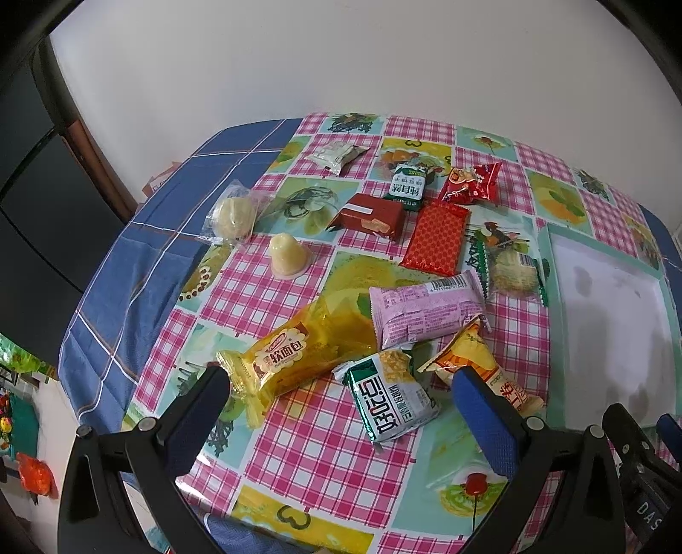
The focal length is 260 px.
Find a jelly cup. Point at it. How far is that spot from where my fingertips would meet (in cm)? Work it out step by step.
Where the fingertips would meet: at (339, 361), depth ~ 13.1 cm
Jelly cup: at (287, 255), depth ~ 25.9 cm
Ahead = object depth - fingertip depth = 25.9 - 13.1 = 12.8 cm
Right of the fingertips ~ -5.2 cm
Down from the fingertips ~ -7.2 cm
Total distance = sqrt(ahead**2 + right**2 + down**2) = sqrt(12.8**2 + (-5.2)**2 + (-7.2)**2) = 15.6 cm
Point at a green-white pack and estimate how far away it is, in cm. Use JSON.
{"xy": [385, 399], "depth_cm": 17.5}
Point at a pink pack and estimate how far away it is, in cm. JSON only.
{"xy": [426, 309], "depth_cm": 20.0}
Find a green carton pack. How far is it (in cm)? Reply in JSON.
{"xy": [407, 185], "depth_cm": 29.3}
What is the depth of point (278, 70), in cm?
40.4
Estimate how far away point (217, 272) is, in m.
0.294
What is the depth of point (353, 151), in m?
0.358
